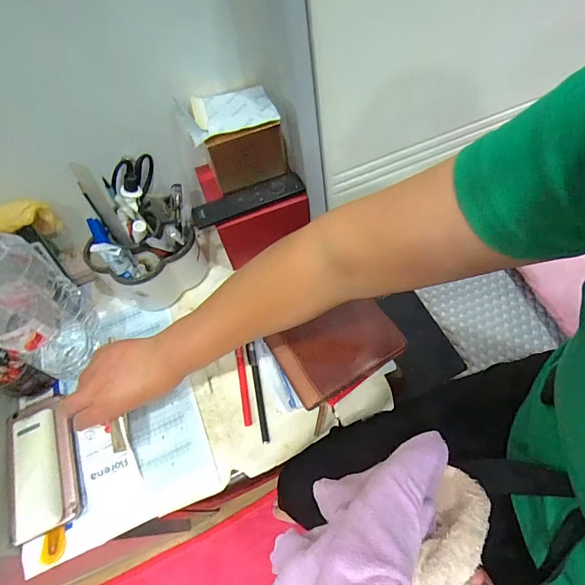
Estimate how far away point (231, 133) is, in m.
0.43
